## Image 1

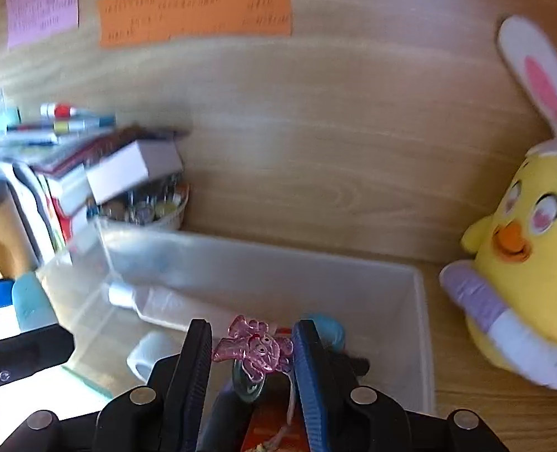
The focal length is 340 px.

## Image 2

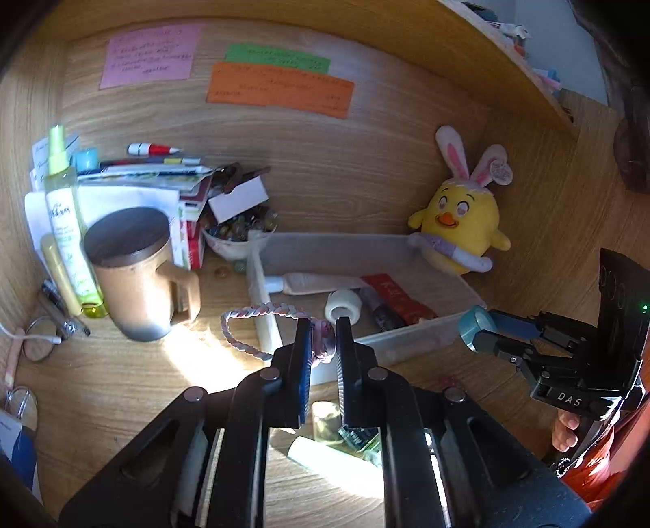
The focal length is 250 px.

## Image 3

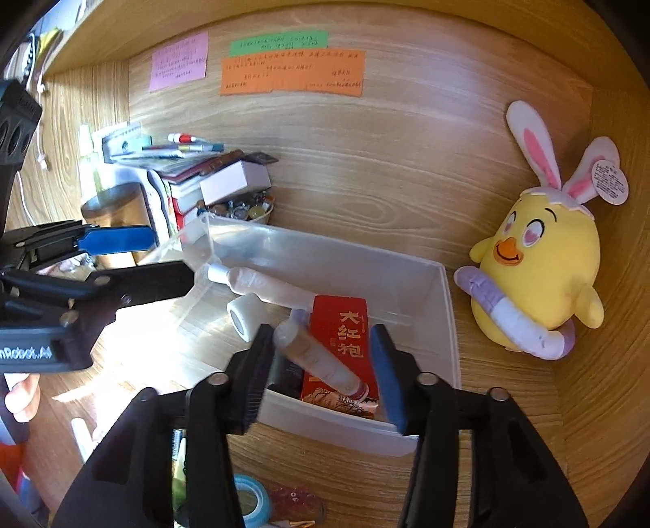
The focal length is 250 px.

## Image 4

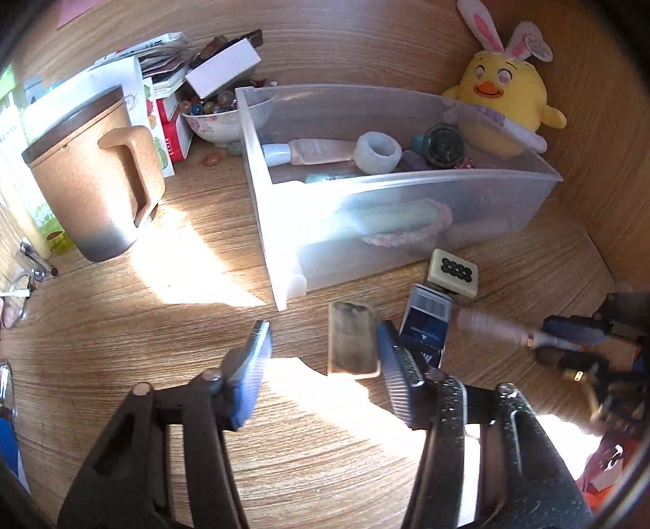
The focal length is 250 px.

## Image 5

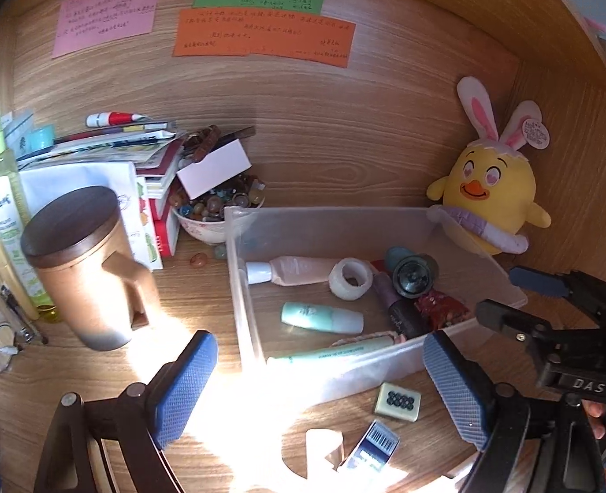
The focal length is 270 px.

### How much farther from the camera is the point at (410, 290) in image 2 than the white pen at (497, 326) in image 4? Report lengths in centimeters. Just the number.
24.1

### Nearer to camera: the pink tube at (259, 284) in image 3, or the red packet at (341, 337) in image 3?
red packet

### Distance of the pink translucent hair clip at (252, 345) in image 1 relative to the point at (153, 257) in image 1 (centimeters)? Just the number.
16.8

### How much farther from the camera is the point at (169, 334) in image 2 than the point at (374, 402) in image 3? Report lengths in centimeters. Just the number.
6.6

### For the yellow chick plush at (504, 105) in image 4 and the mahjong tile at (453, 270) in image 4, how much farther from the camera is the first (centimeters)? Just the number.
7.8

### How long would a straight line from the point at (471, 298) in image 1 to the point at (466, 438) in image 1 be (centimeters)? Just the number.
16.6

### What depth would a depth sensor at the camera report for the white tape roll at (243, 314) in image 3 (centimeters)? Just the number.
19.7

